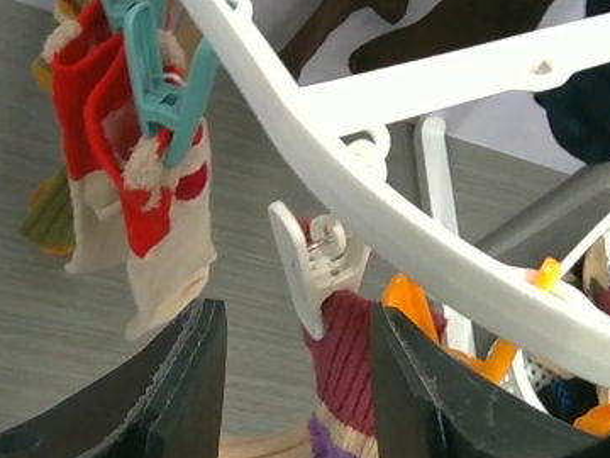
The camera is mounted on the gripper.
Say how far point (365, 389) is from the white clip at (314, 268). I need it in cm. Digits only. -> 3.7
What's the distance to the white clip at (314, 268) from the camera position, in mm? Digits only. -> 183
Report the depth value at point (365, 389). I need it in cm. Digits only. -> 18.7
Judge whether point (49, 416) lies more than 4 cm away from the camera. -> Yes
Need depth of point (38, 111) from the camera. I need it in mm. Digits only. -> 610
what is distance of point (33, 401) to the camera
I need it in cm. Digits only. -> 50.7
